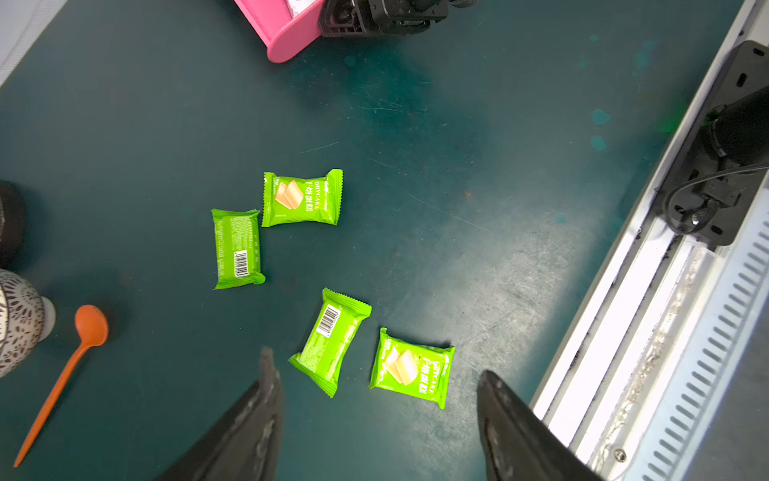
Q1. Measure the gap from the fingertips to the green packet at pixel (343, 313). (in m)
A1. Estimated at 0.170 m.

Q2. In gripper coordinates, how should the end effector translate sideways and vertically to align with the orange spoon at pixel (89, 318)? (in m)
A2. Move 0.300 m to the left and 0.111 m down.

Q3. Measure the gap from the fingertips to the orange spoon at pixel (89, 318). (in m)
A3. Estimated at 0.353 m.

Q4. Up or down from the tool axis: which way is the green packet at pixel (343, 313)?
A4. For pointing at the green packet at pixel (343, 313), the required vertical shift in the gripper frame is down.

